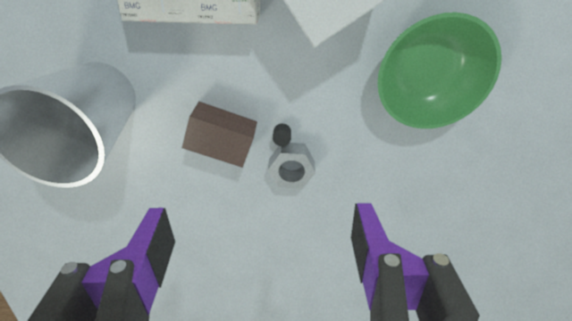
<question>Is the cup less than 6 in away from the gripper tips or not? Reply YES or NO.</question>
<answer>NO</answer>
<question>How far should the end effector advance along its axis to be level with the cap?</question>
<answer>around 6.5 in</answer>
<question>Say how far the tool tip is from the block seen at (219, 134).</question>
<answer>around 6.4 in</answer>
<question>Advance the TCP 10 in along its approach direction: would it remain short of the nut? Reply YES or NO.</question>
<answer>NO</answer>
<question>gripper has to go left to reach the bowl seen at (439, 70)? Reply YES or NO.</question>
<answer>NO</answer>
<question>What is the depth gap between the gripper fingertips and the bowl, along the approach direction only?</question>
<answer>around 6.8 in</answer>
<question>In the left-right direction, how far is the cap from the fingers?</question>
<answer>0.3 in to the right</answer>
<question>Left or right: which way must the jaws travel to line up with the nut?</question>
<answer>right</answer>
